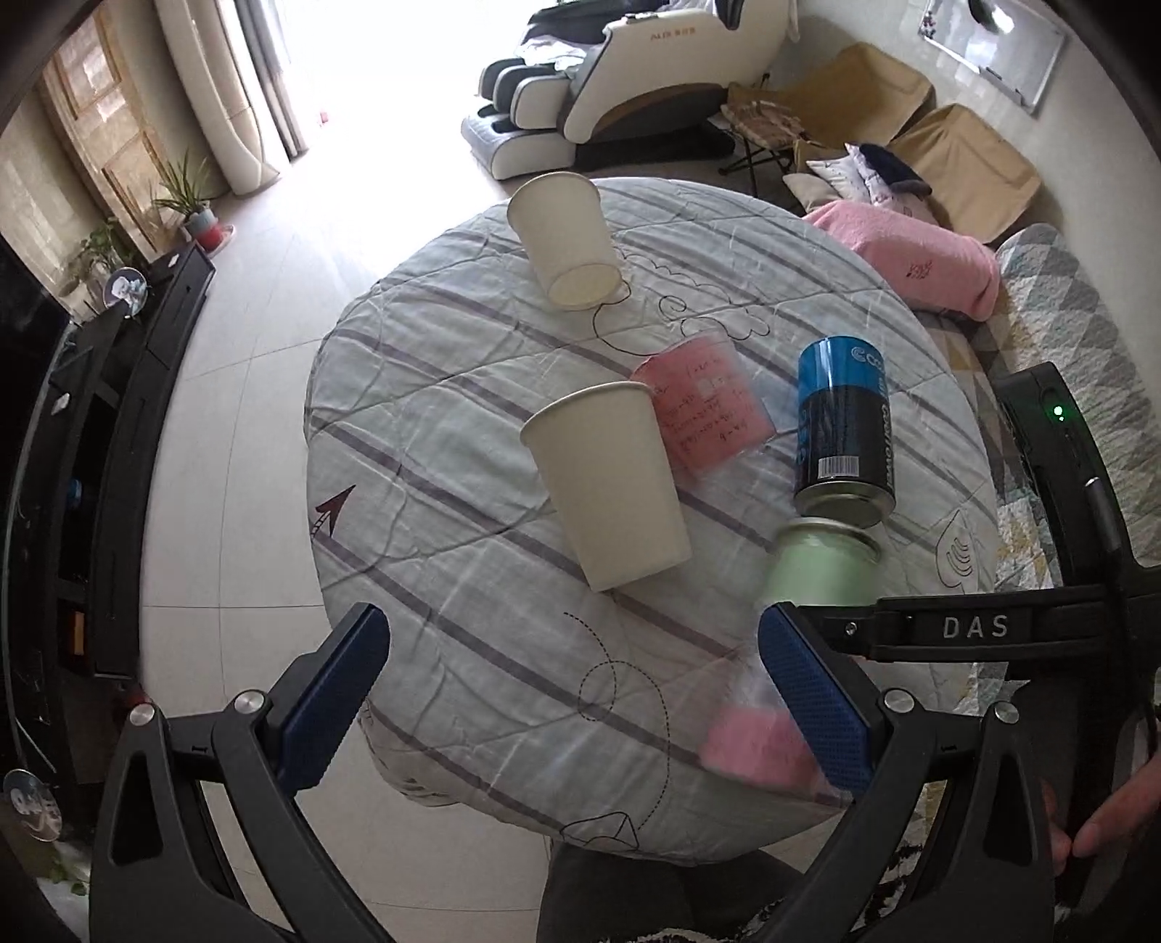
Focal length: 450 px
need width of the white paper cup located at <599, 450>
A. 10.2cm
B. 18.4cm
C. 3.1cm
D. 5.7cm
-> D
What's the real length of the white paper cup located at <599, 450>, longest dimension?
A. 18.4cm
B. 8.6cm
-> B
Checking: how far is the pink cup located at <711, 417> from my camera right now?
A. 58.5cm
B. 13.3cm
C. 35.7cm
D. 21.8cm
-> D
